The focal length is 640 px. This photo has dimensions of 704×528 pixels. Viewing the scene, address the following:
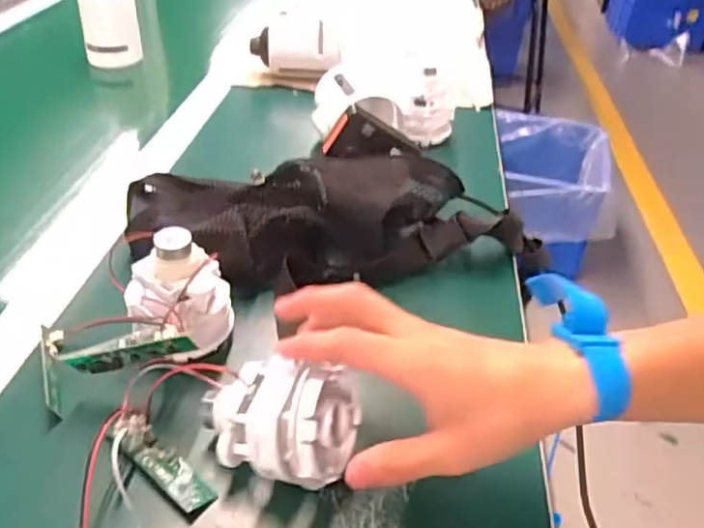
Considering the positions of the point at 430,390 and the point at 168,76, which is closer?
the point at 430,390

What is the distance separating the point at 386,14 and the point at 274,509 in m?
1.31

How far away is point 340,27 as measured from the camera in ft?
4.87

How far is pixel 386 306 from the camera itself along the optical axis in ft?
1.19

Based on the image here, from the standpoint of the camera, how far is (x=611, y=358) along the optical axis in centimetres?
33.1

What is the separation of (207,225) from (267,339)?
4.31 inches

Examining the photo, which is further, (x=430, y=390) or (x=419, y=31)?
(x=419, y=31)

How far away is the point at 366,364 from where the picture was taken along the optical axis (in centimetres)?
32.8

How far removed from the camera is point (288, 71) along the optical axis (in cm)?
89.4

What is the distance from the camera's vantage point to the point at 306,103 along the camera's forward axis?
849mm

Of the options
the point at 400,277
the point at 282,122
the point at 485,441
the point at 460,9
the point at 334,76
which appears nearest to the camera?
the point at 485,441

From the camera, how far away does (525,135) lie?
2306mm

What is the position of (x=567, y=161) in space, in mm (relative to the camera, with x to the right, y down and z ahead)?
(722, -347, 2219)

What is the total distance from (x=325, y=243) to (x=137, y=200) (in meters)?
0.17

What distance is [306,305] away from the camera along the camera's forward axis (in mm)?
367

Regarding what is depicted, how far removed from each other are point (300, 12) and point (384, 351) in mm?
1289

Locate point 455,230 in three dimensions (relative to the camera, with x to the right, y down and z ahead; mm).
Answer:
(88, -28, 554)

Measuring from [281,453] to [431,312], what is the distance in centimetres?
24.8

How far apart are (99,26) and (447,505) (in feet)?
2.55

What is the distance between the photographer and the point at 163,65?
1813mm

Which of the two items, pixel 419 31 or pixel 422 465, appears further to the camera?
pixel 419 31

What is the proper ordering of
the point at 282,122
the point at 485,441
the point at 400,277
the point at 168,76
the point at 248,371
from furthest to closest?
the point at 168,76, the point at 282,122, the point at 400,277, the point at 248,371, the point at 485,441

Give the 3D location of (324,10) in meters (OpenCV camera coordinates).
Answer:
(-0.064, -0.586, 1.479)
